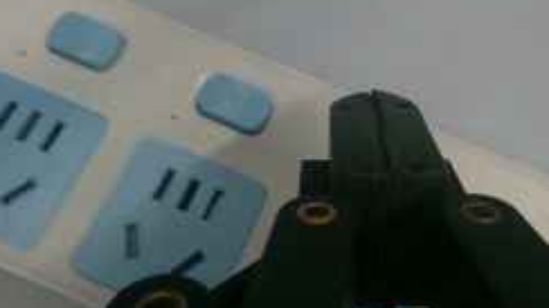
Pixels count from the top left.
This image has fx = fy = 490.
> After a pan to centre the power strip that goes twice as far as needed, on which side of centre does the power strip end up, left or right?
Right
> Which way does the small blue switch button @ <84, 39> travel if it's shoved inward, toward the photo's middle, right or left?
Right
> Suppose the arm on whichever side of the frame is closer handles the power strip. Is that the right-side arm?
No
